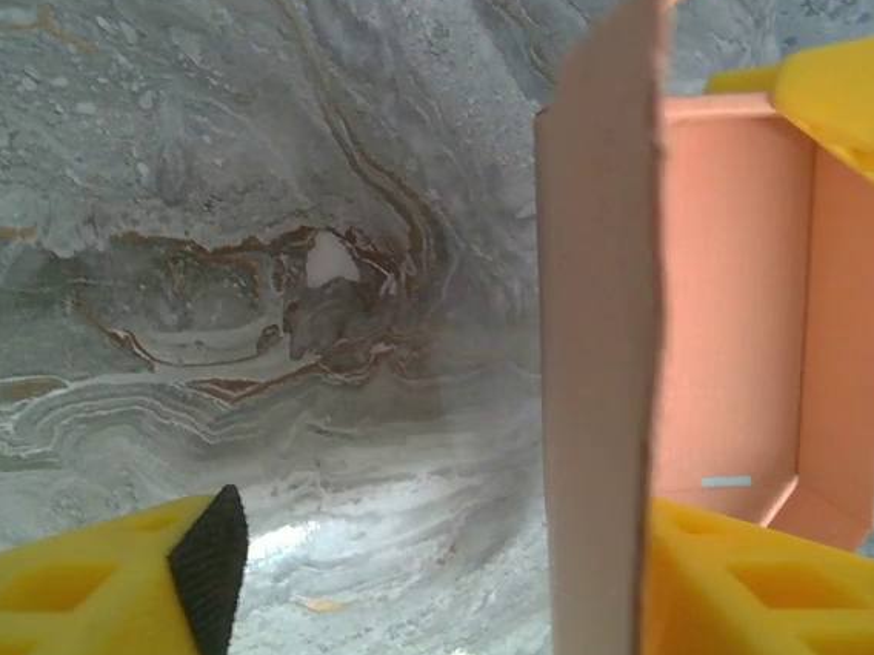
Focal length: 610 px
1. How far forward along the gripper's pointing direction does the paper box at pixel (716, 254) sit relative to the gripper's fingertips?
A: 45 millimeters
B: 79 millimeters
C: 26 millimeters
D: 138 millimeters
D
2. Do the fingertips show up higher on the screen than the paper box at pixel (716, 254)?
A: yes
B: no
B
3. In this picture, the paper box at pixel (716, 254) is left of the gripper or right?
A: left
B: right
B
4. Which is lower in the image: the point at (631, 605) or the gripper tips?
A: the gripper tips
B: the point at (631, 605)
B
